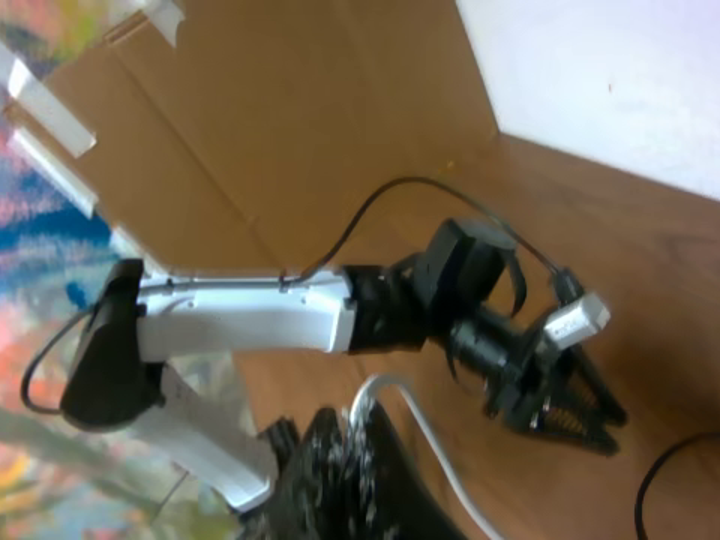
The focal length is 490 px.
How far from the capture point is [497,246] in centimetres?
43.7

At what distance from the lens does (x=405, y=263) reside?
1.652ft

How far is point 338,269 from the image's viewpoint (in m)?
0.471

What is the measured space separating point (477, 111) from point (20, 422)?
1.428m

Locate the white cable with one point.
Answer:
(440,459)

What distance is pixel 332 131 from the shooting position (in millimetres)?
1011

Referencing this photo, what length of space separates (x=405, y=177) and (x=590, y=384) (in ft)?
2.485

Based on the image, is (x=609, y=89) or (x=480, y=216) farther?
(x=480, y=216)

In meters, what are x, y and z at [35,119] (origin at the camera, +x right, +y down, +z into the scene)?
(-0.556, -0.258, 0.800)

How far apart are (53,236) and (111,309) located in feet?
3.082

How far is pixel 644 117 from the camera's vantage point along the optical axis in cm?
77.7

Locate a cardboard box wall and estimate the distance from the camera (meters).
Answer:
[282, 122], 0.962 meters

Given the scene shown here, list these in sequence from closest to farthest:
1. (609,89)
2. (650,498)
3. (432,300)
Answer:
(432,300)
(650,498)
(609,89)

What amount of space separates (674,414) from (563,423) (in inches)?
9.78

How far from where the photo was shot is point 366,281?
1.486 ft

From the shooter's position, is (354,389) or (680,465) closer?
(680,465)

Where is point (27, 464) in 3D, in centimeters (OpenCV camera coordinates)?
(-94.3, 55.2, 132.8)

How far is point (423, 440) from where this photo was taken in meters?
0.696

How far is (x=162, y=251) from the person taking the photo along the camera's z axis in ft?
3.220
